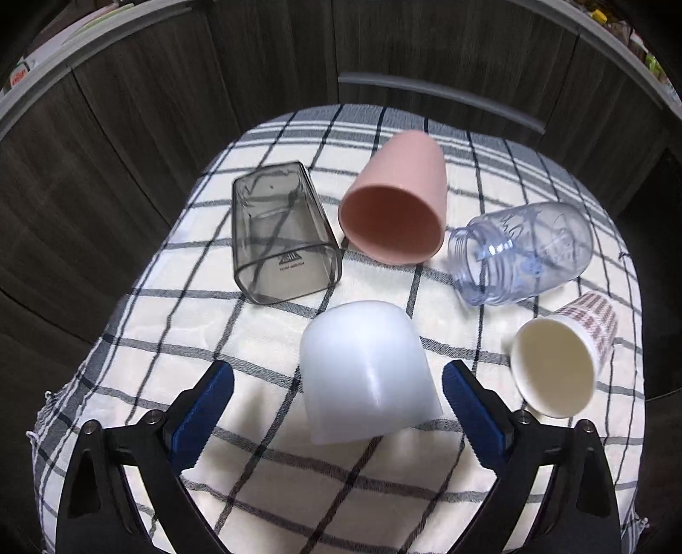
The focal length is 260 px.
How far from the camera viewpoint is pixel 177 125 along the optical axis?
1.666ft

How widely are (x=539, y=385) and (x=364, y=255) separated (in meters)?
0.166

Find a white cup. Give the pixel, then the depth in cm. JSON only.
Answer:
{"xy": [368, 368], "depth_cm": 10.3}

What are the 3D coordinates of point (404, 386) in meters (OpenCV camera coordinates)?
(0.027, 0.040, 0.100)

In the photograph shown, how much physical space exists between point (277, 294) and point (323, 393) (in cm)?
9.6

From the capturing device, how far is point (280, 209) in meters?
0.157

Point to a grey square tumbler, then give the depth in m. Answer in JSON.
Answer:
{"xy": [281, 235], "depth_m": 0.146}

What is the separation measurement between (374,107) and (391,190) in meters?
0.254

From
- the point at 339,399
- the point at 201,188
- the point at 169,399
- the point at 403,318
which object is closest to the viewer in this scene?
the point at 339,399

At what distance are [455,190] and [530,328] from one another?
158mm

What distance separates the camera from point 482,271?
14.7 cm

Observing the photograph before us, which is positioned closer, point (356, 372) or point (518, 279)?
point (356, 372)

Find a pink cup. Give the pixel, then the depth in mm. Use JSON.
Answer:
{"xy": [396, 204], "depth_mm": 177}

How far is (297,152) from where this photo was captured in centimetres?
26.6

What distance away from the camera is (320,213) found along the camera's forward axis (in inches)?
6.19

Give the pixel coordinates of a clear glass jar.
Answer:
(524, 255)

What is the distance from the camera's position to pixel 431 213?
15.0cm

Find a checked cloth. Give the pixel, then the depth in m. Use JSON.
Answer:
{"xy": [383, 489], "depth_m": 0.124}

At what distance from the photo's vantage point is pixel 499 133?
20.20 inches

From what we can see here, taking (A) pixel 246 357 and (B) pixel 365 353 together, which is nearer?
(B) pixel 365 353

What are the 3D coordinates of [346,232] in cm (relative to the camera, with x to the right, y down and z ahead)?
(0.6, -4.1, 18.2)

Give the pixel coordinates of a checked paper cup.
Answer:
[559,358]

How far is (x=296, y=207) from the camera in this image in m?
0.158
